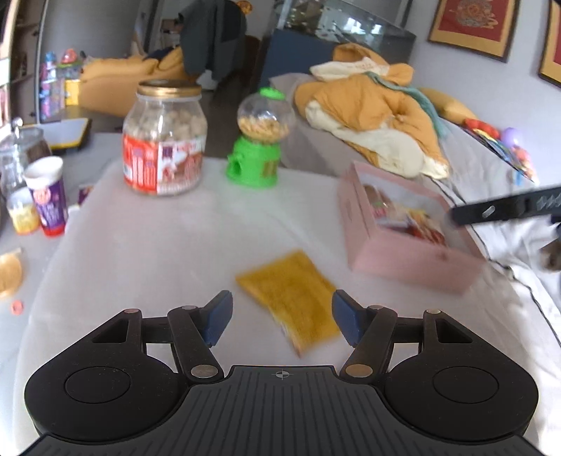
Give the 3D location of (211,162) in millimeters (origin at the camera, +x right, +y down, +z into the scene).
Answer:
(-118, -118, 429)

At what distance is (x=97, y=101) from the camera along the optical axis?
1.104 meters

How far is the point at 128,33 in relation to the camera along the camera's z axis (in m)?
2.693

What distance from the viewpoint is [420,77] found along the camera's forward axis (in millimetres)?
1371

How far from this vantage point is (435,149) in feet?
3.076

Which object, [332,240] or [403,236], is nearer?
[403,236]

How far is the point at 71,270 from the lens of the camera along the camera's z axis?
0.633 ft

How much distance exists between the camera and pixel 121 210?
11.01 inches

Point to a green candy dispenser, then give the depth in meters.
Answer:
(258, 140), 0.368 meters

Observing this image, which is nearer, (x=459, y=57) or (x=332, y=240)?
(x=332, y=240)

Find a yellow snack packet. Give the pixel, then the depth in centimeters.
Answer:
[293,296], 23.9 centimeters

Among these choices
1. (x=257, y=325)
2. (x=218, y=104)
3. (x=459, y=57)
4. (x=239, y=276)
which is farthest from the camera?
(x=218, y=104)

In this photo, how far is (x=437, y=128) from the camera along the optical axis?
0.982 metres

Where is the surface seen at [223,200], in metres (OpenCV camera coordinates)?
(-0.078, -0.042, 0.352)

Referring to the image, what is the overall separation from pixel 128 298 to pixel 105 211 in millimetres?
137

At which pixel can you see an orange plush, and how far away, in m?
[372,112], 0.948 m

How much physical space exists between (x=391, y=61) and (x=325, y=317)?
200.5 cm

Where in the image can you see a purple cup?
(47, 196)

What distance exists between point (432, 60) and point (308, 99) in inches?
41.28

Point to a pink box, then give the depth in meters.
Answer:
(403, 253), 0.281 meters

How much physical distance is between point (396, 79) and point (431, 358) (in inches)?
54.88

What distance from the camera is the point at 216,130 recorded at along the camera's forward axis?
6.669 feet

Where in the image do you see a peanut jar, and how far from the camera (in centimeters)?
(163, 139), 27.8 centimeters
